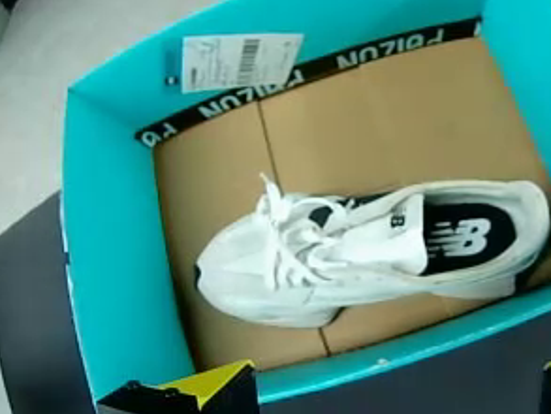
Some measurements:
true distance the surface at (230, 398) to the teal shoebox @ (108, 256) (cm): 26.1
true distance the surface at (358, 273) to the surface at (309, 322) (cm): 8.8
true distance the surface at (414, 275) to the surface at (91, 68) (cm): 202.1
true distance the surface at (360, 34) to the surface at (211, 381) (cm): 34.2
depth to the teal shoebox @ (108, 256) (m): 0.321
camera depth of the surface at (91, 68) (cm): 179.3
